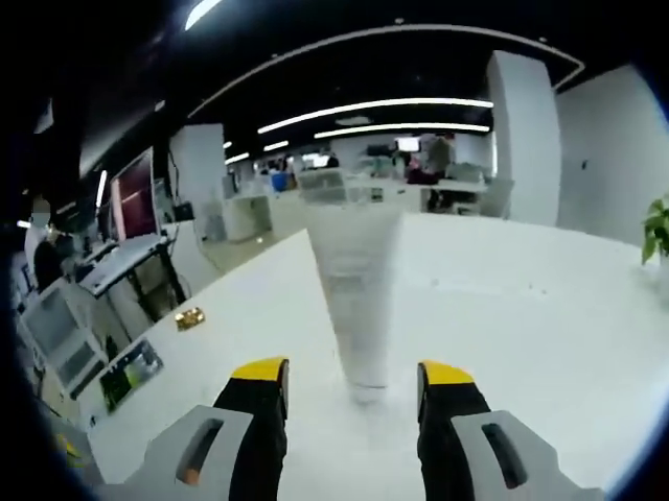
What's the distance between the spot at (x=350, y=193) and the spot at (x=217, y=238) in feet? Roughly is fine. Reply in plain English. The estimated distance from the spot at (x=217, y=238) to the spot at (x=350, y=193) is 9 ft.
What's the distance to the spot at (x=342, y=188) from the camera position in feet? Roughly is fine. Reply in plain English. From where the picture was taken, the spot at (x=342, y=188) is about 6 ft away.
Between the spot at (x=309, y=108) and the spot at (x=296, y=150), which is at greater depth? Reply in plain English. Given the spot at (x=309, y=108) and the spot at (x=296, y=150), the farther one from the lens is the spot at (x=296, y=150).
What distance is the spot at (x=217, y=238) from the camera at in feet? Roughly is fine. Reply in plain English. The range from the camera to the spot at (x=217, y=238) is 11 ft.
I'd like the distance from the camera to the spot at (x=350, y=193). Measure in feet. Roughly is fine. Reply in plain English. The distance between the camera and the spot at (x=350, y=193) comes out to 6 ft.
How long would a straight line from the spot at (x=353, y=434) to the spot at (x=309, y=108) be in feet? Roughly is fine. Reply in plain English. As the crow flies, the spot at (x=353, y=434) to the spot at (x=309, y=108) is 16 ft.
